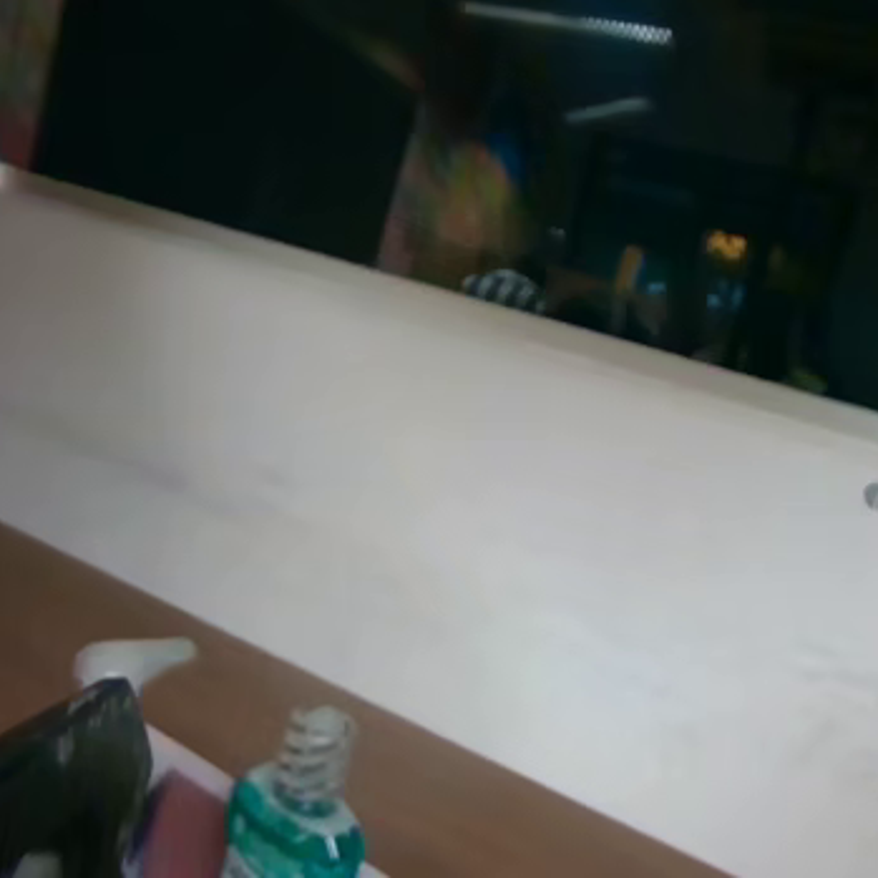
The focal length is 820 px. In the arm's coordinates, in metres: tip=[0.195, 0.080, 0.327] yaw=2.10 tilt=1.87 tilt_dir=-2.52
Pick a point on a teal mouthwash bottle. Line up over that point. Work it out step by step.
Teal mouthwash bottle: pixel (290, 818)
Where the gripper would land: below the picture
Error right in the picture: about -0.064 m
Error up in the picture: about 0.269 m
Picture right, in the arm's axes = (cos(yaw), sin(yaw)) = (cos(2.10), sin(2.10)) = (-0.505, 0.863)
Picture up, in the arm's axes = (-sin(yaw), cos(yaw)) = (-0.863, -0.505)
Move = error right * picture right + error up * picture up = -0.064 * (-0.505, 0.863) + 0.269 * (-0.863, -0.505) = (-0.200, -0.191) m
Target = tip + move = (0.195, 0.080) + (-0.200, -0.191) = (-0.005, -0.111) m
Length of the move = sqrt((-0.200)^2 + (-0.191)^2) = 0.277 m
Lined up to begin with (within 0.02 m)? 0.277 >= 0.02, so no
